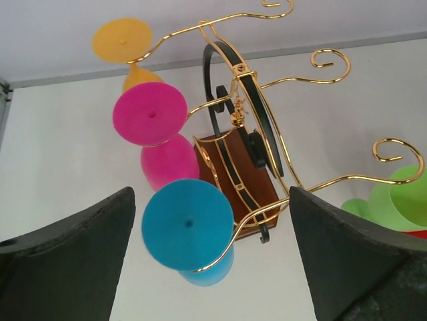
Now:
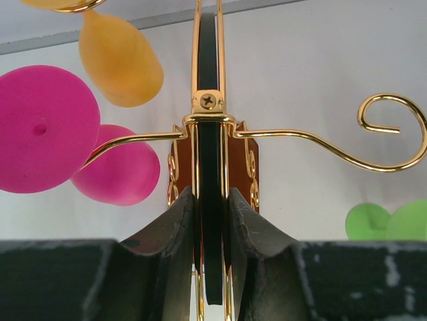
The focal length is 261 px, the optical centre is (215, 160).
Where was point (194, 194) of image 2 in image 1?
on the gripper
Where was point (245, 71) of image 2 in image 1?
hidden
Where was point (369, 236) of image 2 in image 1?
hidden
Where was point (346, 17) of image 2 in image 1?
[336, 65]
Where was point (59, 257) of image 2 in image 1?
on the gripper
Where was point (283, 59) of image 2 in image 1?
[289, 92]
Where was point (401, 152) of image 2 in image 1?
[383, 161]
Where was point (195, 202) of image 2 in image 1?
on the gripper
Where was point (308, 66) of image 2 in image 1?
[308, 97]
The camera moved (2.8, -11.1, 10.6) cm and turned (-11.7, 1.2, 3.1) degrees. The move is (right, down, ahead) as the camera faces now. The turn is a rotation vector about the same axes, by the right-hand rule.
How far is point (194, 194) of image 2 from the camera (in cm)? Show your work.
In image 1: it moves with the camera, so can't triangulate
Estimated depth ≈ 12.7 cm
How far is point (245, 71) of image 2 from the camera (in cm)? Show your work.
In image 1: hidden, so can't triangulate
Estimated depth ≈ 45.4 cm
